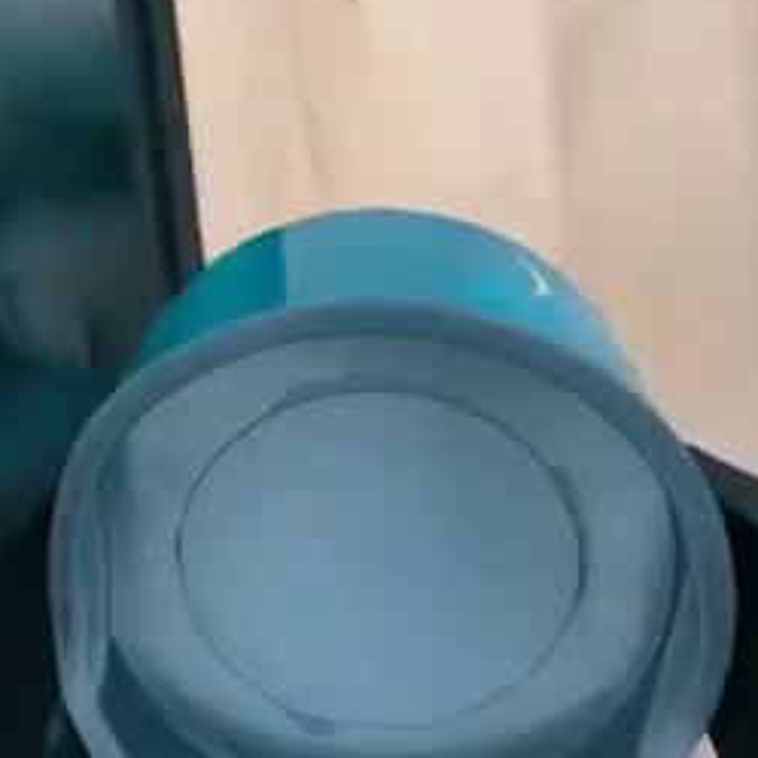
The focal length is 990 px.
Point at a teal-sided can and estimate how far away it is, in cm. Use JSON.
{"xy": [391, 567], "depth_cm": 9.4}
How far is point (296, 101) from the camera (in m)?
0.263
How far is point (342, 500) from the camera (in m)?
0.092
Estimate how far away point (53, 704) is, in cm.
9.3
